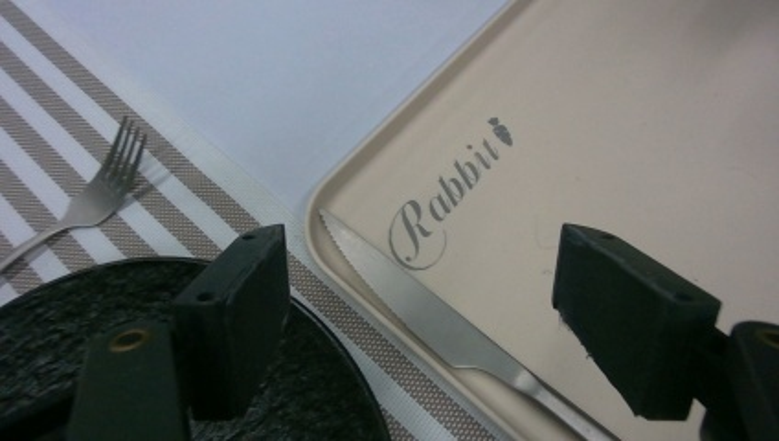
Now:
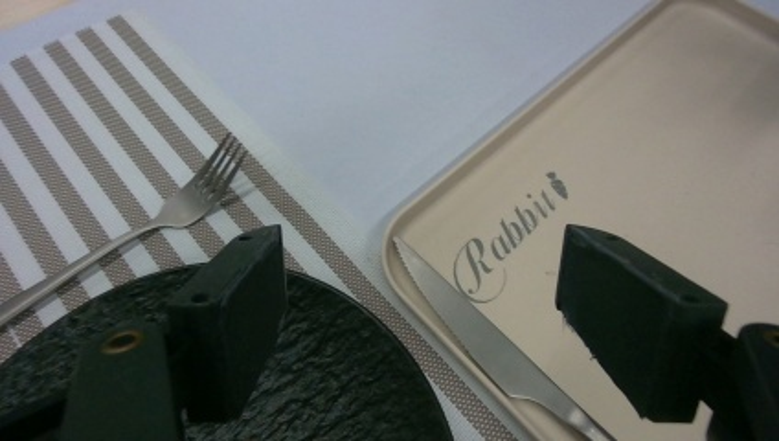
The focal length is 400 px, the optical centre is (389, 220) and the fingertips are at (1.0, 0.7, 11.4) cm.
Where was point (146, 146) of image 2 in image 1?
[43, 138]
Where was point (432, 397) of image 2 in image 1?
[359, 379]
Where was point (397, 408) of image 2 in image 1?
[325, 395]
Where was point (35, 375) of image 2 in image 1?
out of view
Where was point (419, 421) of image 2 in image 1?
[349, 406]
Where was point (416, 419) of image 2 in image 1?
[345, 405]
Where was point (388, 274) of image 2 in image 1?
[311, 249]
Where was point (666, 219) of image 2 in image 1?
[622, 156]
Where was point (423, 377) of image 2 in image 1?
[349, 359]
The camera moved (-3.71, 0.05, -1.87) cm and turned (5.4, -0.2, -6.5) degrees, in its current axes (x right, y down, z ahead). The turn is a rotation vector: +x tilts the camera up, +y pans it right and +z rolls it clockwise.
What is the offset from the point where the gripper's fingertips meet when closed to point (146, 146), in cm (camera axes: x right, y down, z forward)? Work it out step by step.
Same point in image 1: (43, 138)
Lens distortion: small
With the camera's turn undone = (43, 138) rotated by (-5.4, 0.2, 6.5) degrees = (61, 139)
Shift in x = 61 - 146 = -85 px
Pixels from centre = 61 - 389 = -328 px
Depth = (focal length × move right - pixels from centre × move ahead) / shift = (400 × (-3.71) - (-328) × (-1.87)) / (-85) = (-1484 - 613.36) / (-85) = -2097.36 / (-85) = 24.7 cm
Right of the camera ≈ -15.2 cm
Down from the camera ≈ -4.6 cm
From the fingertips = (right, down, depth) - fingertips = (-15.2, -4.6, 24.7) - (1.0, 0.7, 11.4) = (-16.2, -5.3, 13.3) cm
Would the fingertips close on that exact spot? no
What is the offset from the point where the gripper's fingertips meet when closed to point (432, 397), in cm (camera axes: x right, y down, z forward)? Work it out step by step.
Same point in image 1: (359, 379)
Lens distortion: small
With the camera's turn undone = (359, 379) rotated by (-5.4, 0.2, 6.5) degrees = (338, 420)
Shift in x = 338 - 432 = -94 px
Pixels from centre = 338 - 389 = -51 px
Depth = (focal length × move right - pixels from centre × move ahead) / shift = (400 × (-3.71) - (-51) × (-1.87)) / (-94) = (-1484 - 95.37) / (-94) = -1579.37 / (-94) = 16.8 cm
Right of the camera = (x - centre x) × depth / focal length = (432 - 389) × 16.8 / 400 = 1.8 cm
Down from the camera = (y - centre y) × depth / focal length = (397 - 220) × 16.8 / 400 = 7.4 cm
From the fingertips = (right, down, depth) - fingertips = (1.8, 7.4, 16.8) - (1.0, 0.7, 11.4) = (0.8, 6.7, 5.4) cm
Would the fingertips close on that exact spot? no
